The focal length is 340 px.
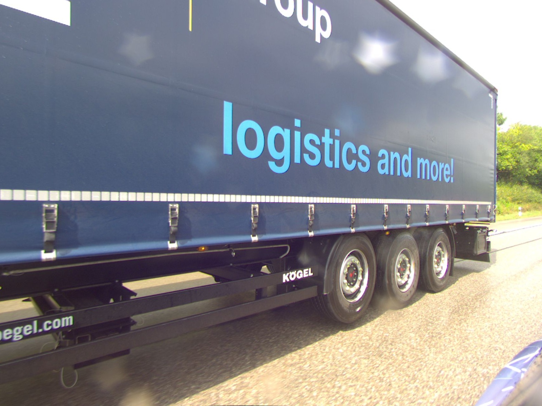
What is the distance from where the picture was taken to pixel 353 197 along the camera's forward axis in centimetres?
370

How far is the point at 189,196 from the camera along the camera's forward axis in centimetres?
224

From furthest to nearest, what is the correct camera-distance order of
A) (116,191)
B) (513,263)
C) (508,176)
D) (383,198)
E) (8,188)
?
(508,176), (513,263), (383,198), (116,191), (8,188)

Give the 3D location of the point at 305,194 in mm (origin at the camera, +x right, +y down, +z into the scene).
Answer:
(306, -78, 3067)

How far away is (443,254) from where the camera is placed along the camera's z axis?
19.4 feet

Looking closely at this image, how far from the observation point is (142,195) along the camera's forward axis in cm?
199

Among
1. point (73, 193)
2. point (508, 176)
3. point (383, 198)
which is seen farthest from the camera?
point (508, 176)

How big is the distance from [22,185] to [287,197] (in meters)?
1.91

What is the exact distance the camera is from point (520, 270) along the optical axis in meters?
7.62

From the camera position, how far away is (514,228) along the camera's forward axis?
61.9ft

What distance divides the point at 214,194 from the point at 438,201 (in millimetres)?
4255

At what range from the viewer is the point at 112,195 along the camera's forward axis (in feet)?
6.06

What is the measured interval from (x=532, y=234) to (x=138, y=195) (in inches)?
711

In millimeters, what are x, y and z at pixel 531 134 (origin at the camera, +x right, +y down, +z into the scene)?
(42002, -10758, 57699)

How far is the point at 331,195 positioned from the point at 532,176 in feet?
281

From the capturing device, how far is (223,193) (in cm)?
244

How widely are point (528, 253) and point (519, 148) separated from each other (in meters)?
57.1

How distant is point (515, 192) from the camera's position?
1933 inches

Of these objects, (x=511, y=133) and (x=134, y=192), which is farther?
(x=511, y=133)

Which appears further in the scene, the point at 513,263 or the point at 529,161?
the point at 529,161

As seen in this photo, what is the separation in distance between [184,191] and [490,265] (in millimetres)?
8181

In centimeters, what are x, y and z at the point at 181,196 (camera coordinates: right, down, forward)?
(-60, -4, 220)
